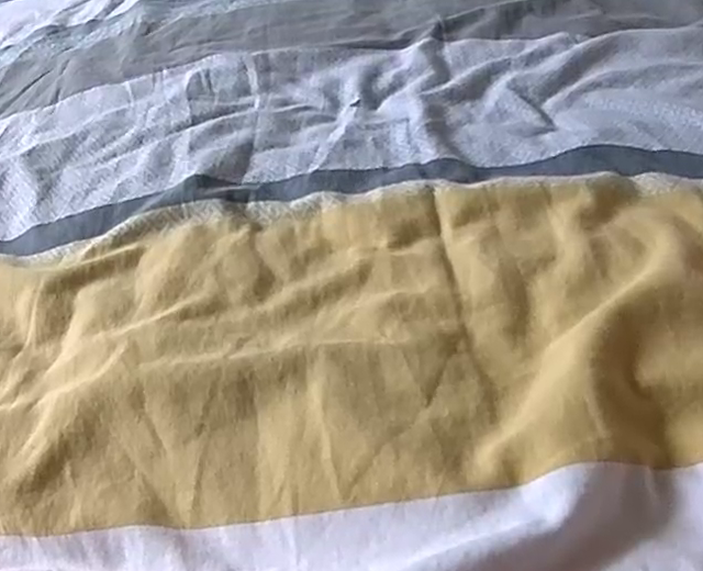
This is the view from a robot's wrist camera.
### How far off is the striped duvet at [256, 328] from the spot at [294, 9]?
418 millimetres.

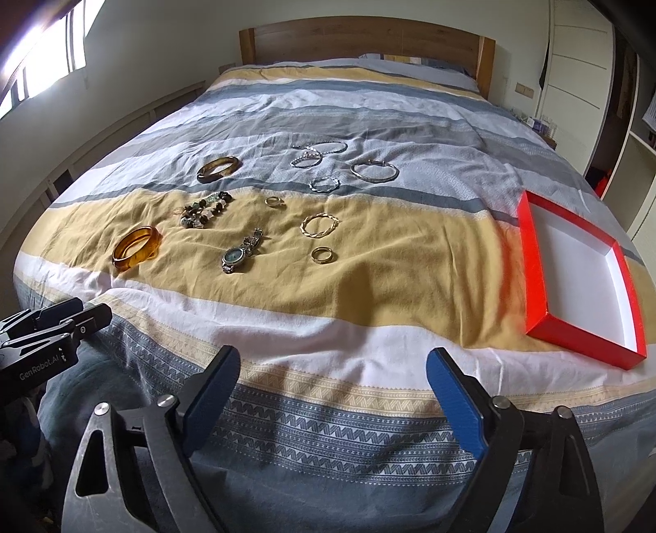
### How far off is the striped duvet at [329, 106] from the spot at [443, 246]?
581 millimetres.

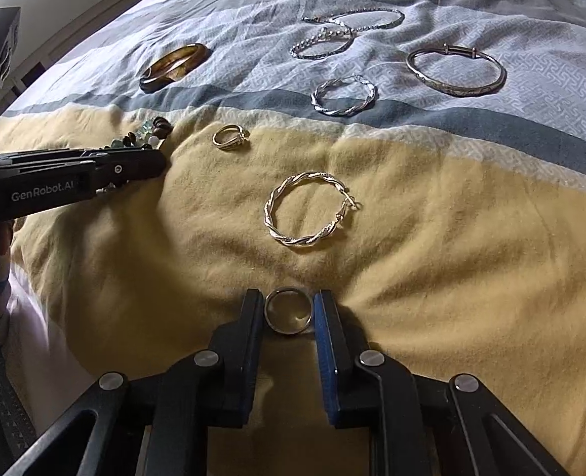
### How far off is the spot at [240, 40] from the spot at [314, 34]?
73 millimetres.

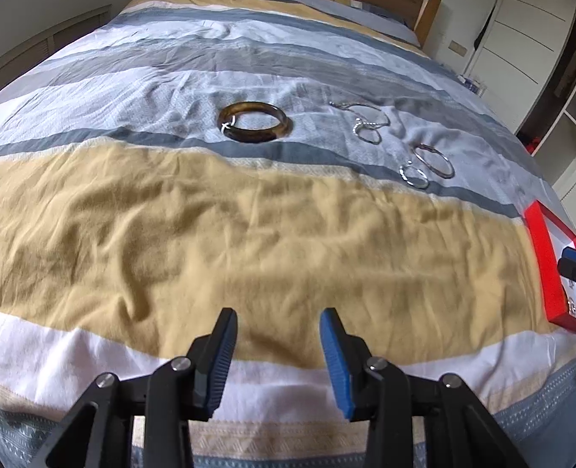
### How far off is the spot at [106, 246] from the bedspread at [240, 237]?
95 millimetres.

